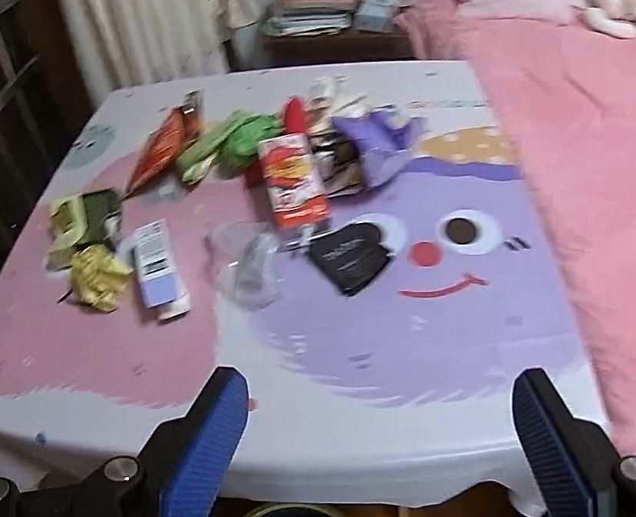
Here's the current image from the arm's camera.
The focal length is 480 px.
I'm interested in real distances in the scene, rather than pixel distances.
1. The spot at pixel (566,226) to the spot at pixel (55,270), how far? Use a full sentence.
The spot at pixel (566,226) and the spot at pixel (55,270) sit about 28.6in from each other.
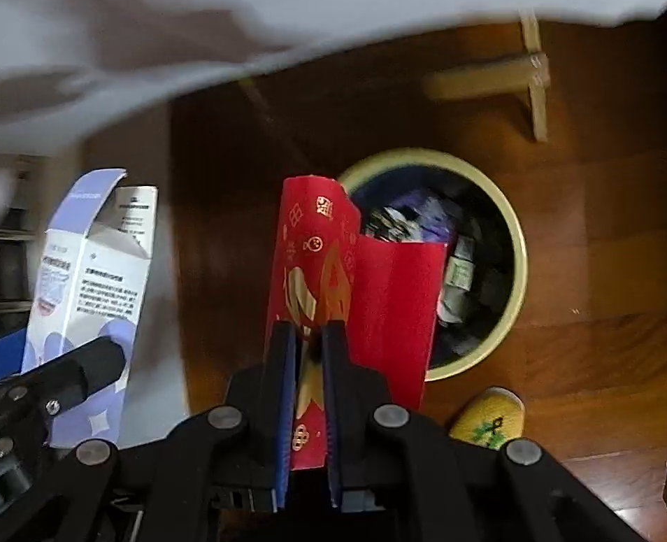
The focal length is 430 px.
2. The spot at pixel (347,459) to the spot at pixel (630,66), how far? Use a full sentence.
The spot at pixel (347,459) and the spot at pixel (630,66) sit about 29.1in from each other.
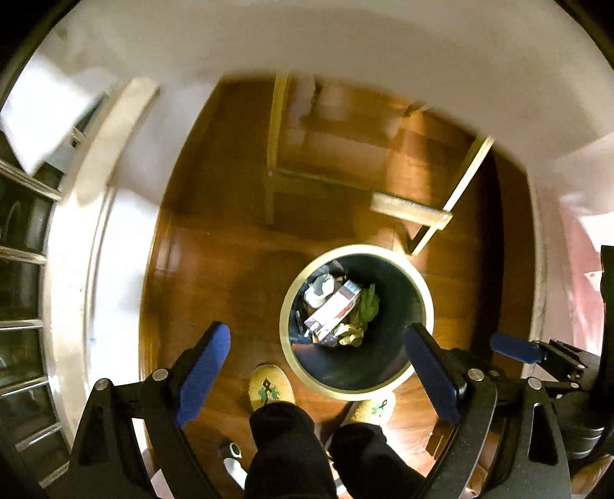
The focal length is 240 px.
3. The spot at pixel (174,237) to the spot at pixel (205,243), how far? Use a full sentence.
The spot at pixel (174,237) and the spot at pixel (205,243) sit about 3.8in from each other.
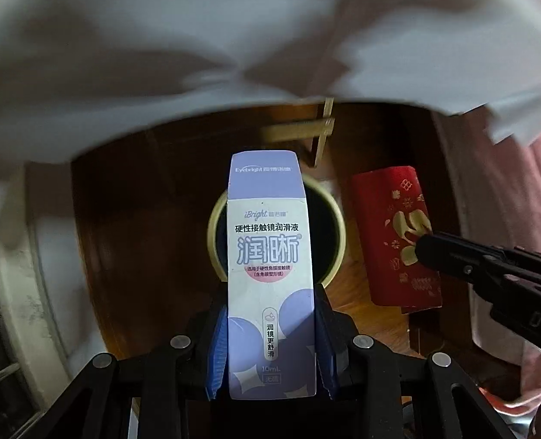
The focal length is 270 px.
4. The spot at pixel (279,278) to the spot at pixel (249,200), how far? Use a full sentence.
The spot at pixel (279,278) and the spot at pixel (249,200) sit about 1.3in from each other.
